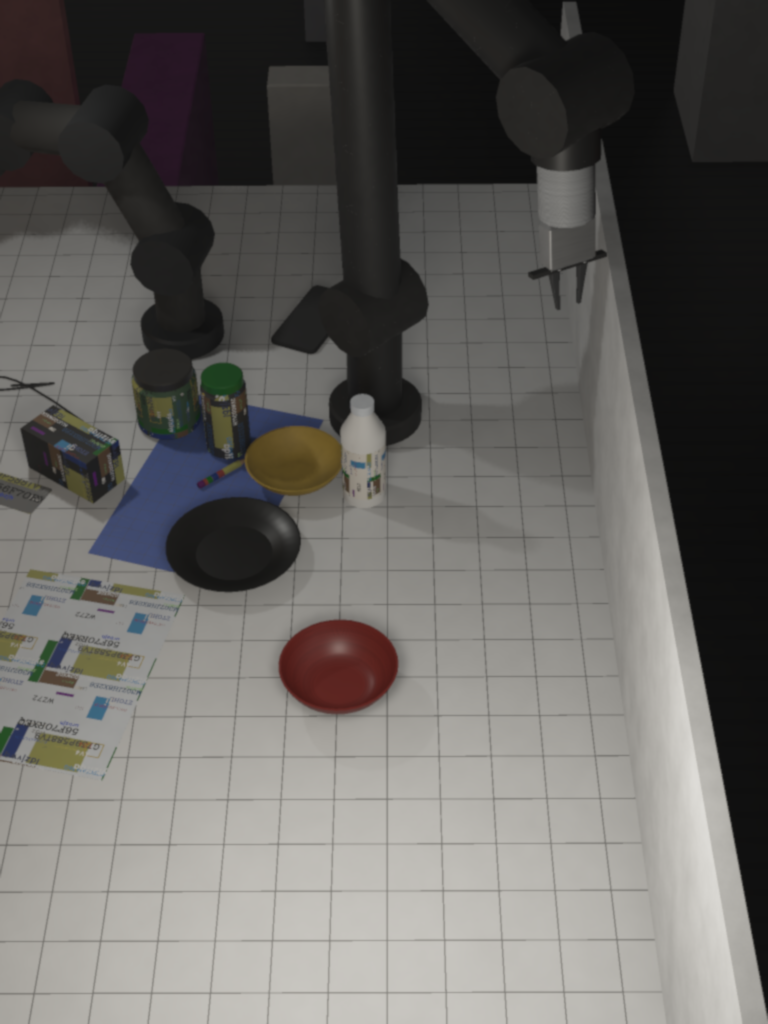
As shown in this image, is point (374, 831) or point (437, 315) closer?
point (374, 831)

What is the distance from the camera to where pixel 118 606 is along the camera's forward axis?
1.993 metres

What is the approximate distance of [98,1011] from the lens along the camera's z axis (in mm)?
1590

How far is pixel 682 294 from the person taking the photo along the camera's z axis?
3937mm

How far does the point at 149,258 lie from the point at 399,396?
40.8 centimetres

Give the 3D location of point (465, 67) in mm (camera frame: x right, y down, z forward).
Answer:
(247, -1346, 4789)

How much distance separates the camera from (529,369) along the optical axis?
2.332 metres

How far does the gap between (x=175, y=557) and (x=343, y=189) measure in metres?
0.513

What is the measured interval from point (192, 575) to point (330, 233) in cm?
81.0

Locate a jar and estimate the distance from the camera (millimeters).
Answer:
(166,394), 2164 millimeters

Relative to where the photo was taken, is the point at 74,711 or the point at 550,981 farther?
the point at 74,711

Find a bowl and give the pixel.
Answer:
(338,666)

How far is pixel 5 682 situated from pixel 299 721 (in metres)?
0.362

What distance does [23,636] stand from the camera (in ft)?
6.423

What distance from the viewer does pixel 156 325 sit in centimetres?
236.1

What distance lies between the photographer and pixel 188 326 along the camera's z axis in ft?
7.687

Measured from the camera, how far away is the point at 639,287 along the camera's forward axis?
155.92 inches

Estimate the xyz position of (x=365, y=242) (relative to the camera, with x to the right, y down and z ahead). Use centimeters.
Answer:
(-2.3, -34.2, 201.0)

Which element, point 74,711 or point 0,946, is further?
point 74,711
